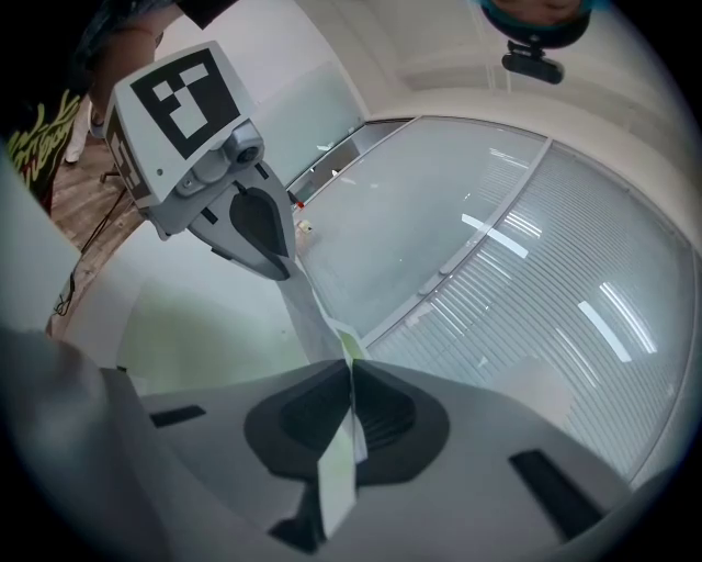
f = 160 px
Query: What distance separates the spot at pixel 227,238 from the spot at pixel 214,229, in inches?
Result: 0.5 inches
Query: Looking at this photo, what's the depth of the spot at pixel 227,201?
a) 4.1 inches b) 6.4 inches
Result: a) 4.1 inches
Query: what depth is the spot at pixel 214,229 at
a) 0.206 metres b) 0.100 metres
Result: b) 0.100 metres
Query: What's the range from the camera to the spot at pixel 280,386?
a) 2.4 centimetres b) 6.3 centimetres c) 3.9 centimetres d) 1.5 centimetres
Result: b) 6.3 centimetres
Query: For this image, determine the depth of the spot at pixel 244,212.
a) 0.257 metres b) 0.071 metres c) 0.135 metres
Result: c) 0.135 metres
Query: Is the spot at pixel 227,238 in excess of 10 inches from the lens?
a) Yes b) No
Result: b) No
